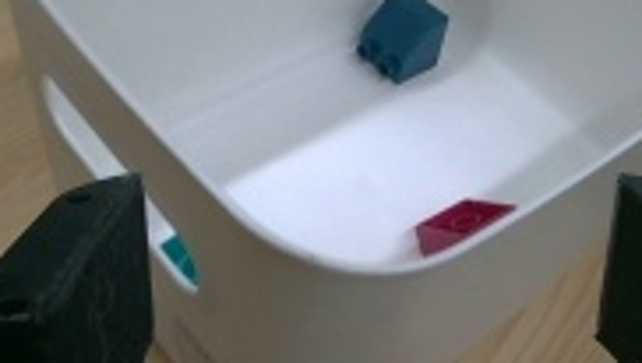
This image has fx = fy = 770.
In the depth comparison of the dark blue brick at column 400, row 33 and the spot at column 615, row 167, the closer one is the spot at column 615, row 167.
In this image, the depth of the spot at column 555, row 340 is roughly 12.9 in.
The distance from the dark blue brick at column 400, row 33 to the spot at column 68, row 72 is 8.7 in.
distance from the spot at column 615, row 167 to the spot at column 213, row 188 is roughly 4.3 in
